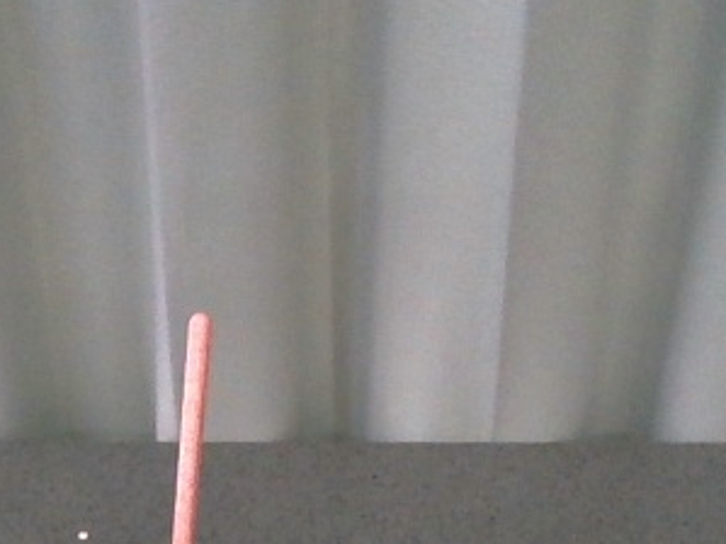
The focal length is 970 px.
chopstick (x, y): column 180, row 508
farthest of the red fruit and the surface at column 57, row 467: not in frame
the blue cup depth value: blue cup not found
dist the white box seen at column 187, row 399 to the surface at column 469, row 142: not in frame
